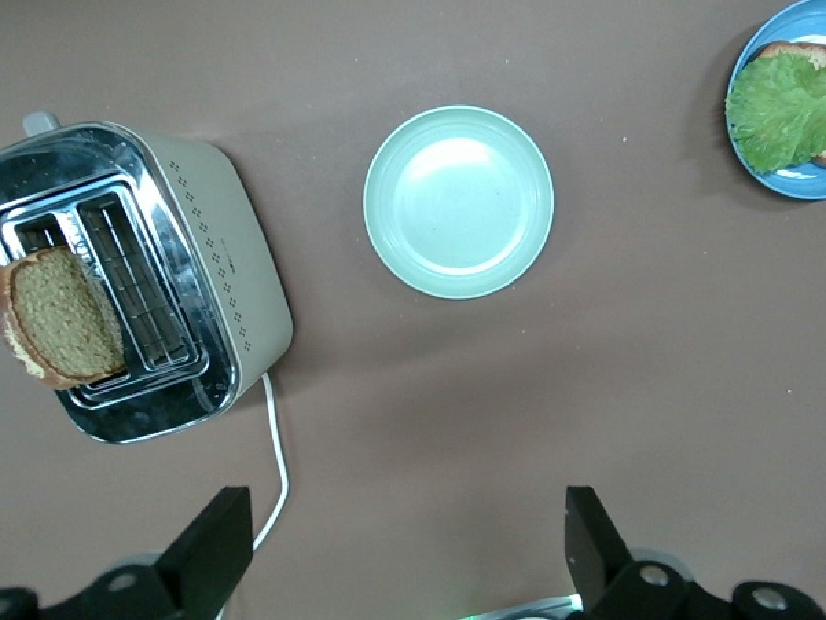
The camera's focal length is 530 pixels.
Question: If the gripper closed right now aiming at the toaster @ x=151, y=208, on which side of the gripper, from the camera's view, would the toaster be left behind, left or right?
Answer: Left.

Question: Measuring sideways from the toaster, which edge of the frame, right or left, could a ruler reach only in the longest distance?
Answer: Right.

